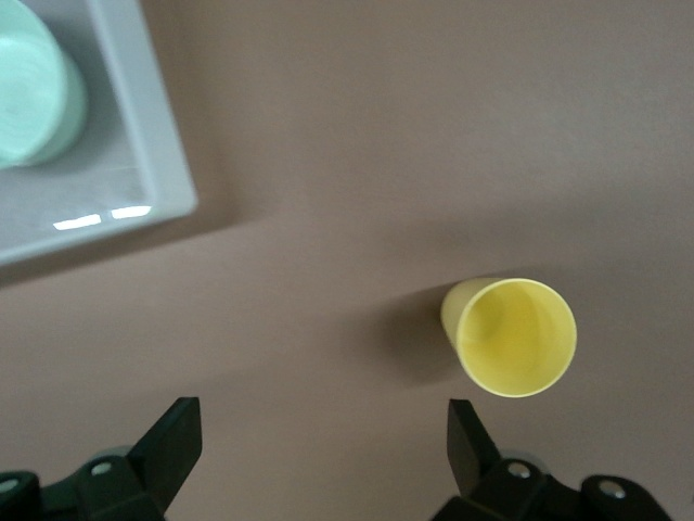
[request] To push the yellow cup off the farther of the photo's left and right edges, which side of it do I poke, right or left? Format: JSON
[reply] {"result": "right"}
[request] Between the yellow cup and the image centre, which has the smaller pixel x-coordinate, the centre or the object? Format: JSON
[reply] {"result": "the centre"}
